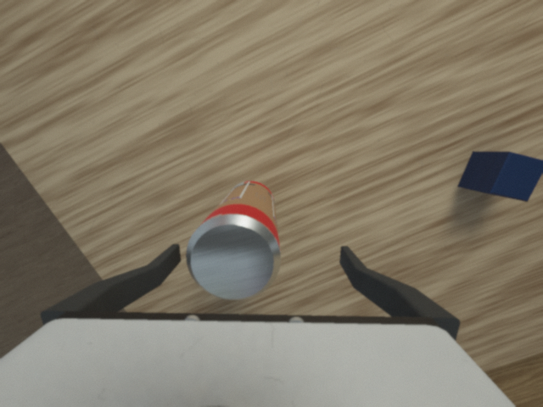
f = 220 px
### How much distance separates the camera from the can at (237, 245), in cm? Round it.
~12 centimetres

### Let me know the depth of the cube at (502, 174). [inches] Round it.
~8 inches

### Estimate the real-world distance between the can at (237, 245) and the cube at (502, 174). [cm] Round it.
~26 centimetres

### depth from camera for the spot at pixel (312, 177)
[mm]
~242 millimetres

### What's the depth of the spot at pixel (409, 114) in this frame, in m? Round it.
~0.23 metres

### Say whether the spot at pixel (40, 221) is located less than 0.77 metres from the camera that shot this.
no

